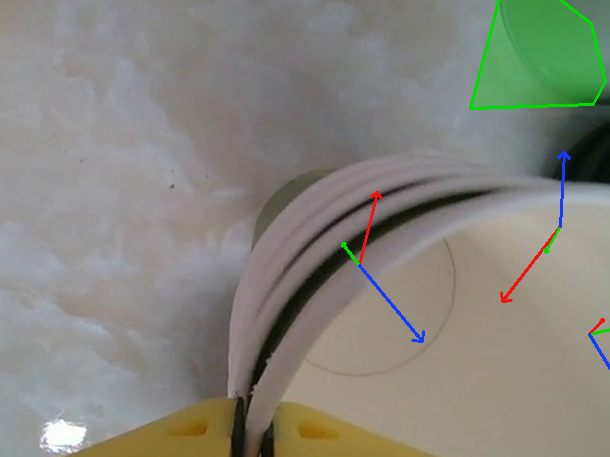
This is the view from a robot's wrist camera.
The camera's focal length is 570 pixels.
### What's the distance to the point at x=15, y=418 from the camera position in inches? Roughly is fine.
10

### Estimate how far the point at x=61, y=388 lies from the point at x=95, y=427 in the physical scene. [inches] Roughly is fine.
1

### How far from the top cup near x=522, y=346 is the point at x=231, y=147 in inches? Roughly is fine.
6

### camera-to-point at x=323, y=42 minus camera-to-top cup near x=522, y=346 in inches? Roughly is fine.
4

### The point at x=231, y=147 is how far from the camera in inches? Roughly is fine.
10

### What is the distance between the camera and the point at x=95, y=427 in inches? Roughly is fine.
10

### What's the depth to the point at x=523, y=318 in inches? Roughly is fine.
6

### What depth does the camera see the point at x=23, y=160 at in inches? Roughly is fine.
9

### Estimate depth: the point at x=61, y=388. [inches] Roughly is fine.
10

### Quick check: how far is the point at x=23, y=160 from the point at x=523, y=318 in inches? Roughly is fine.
8

